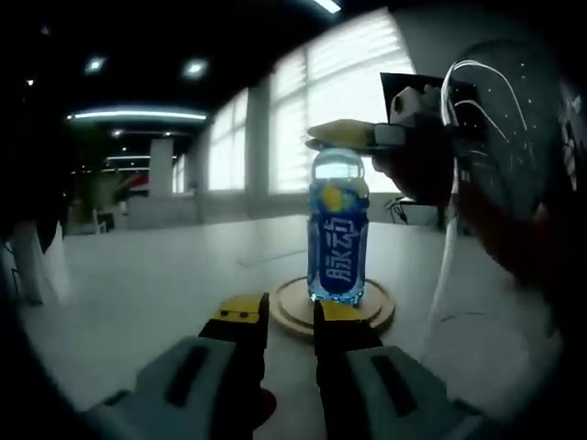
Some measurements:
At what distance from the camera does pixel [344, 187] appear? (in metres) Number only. 0.188
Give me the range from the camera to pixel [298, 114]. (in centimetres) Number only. 198.2
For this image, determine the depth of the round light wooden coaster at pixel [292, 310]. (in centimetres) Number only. 21.1
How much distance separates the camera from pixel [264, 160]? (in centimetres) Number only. 243.8
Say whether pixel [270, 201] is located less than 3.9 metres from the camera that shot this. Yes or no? yes
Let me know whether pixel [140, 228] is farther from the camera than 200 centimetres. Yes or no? no
